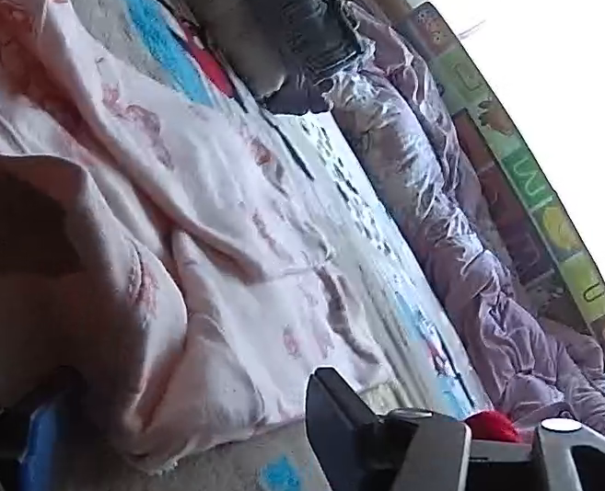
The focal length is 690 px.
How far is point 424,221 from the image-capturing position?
1546 mm

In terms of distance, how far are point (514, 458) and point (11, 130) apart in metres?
0.152

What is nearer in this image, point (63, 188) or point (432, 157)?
point (63, 188)

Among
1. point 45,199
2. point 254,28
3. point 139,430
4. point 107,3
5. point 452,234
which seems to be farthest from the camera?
point 452,234

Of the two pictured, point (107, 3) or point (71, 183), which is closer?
point (71, 183)

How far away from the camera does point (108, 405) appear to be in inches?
6.10

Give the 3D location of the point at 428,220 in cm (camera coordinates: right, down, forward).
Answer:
(28.8, -5.6, 154.9)

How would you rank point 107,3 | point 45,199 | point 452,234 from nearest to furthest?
1. point 45,199
2. point 107,3
3. point 452,234

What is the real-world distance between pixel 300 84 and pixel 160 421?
1.693ft

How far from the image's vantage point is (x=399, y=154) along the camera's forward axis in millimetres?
1582

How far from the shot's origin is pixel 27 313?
162mm

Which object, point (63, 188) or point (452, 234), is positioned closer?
point (63, 188)

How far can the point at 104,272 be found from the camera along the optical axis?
0.161 metres

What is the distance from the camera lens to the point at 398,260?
1.102 m

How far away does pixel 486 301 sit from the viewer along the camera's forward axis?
5.029 feet

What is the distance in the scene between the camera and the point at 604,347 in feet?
5.658

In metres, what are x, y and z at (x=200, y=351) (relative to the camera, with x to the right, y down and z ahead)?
(-0.027, 0.029, 0.183)

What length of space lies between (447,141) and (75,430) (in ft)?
5.559

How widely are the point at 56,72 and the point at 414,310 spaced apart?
79.5 centimetres

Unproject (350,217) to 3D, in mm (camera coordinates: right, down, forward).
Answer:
(57, -33, 808)

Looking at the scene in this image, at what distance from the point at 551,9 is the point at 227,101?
1805mm

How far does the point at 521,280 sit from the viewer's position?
1.819 metres

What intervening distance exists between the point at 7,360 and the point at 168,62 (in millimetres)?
283
